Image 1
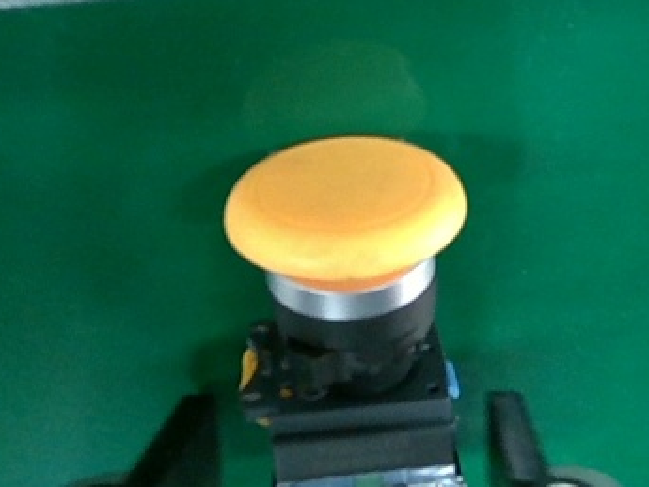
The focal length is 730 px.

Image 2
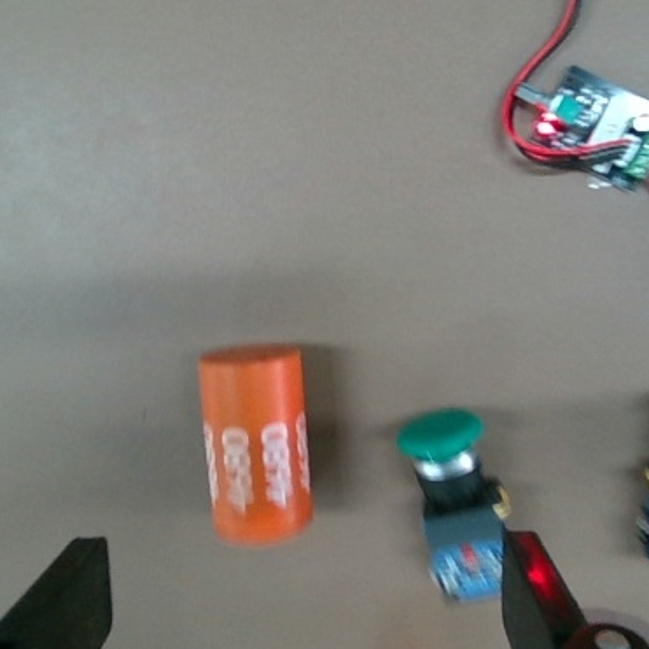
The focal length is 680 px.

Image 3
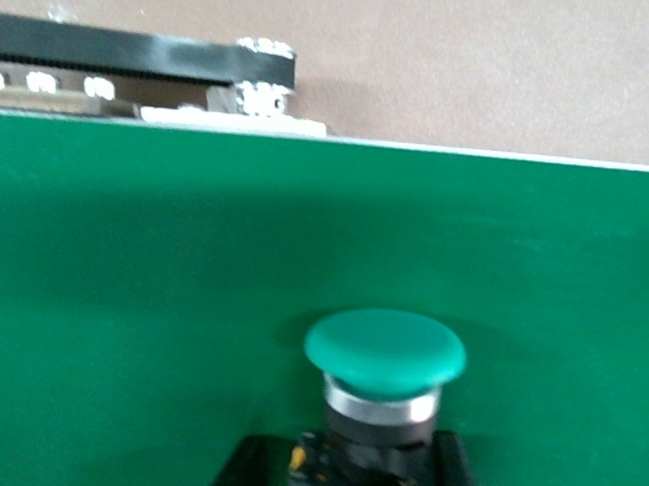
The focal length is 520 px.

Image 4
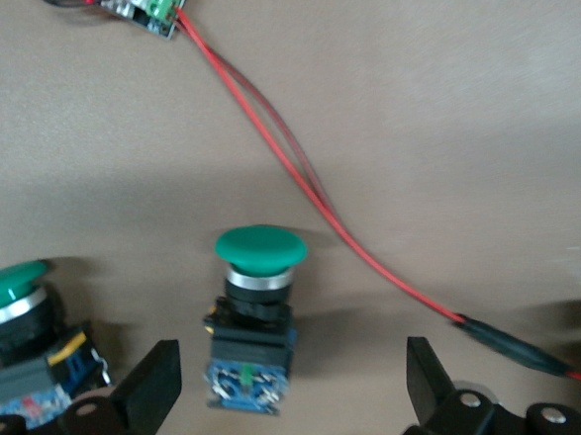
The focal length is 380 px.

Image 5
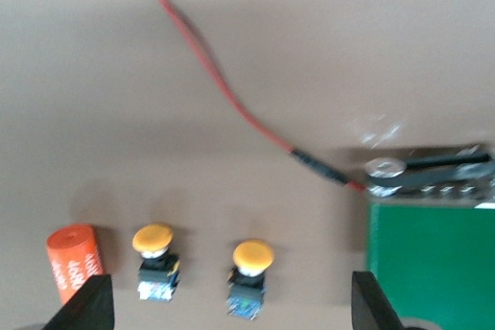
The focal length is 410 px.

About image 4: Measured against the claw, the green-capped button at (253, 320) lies left.
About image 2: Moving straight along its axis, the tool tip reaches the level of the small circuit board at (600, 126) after 12.9 centimetres.
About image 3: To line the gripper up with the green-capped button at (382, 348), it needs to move 1.0 centimetres to the right.
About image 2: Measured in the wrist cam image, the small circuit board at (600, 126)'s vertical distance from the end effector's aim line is 12.1 centimetres up.
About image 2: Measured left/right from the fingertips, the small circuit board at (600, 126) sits 11.4 centimetres to the right.
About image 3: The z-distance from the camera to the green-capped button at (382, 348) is 12.3 centimetres.
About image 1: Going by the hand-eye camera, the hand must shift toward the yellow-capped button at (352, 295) up.
